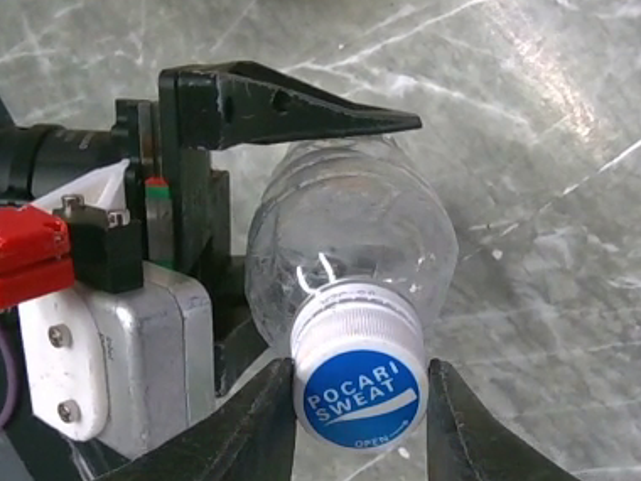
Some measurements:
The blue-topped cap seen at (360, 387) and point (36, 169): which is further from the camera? Point (36, 169)
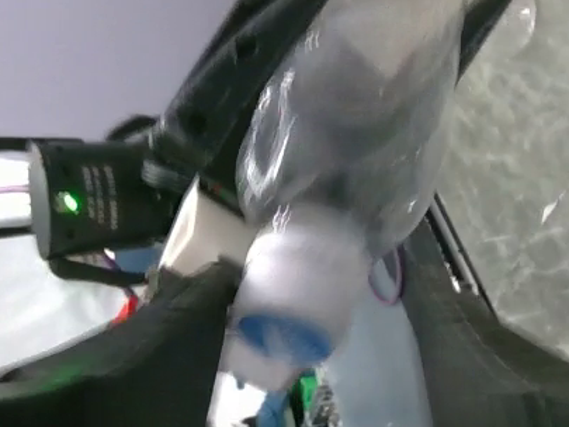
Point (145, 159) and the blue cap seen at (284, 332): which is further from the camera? Point (145, 159)
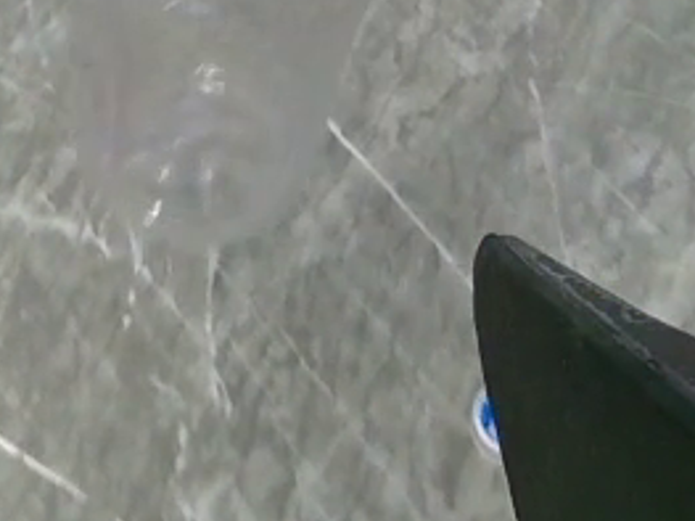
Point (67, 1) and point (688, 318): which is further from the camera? Point (67, 1)
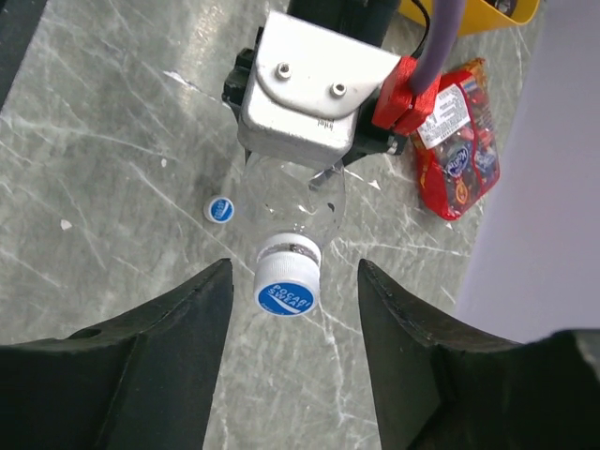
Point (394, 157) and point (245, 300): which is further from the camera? Point (394, 157)
